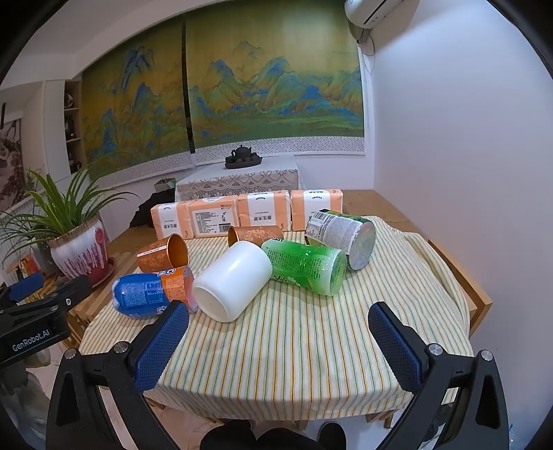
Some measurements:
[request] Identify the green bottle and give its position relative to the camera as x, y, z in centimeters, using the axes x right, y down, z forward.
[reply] (3.7, 3.3, 27.4)
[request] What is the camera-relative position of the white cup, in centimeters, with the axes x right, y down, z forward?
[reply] (-5.3, 4.8, 24.2)
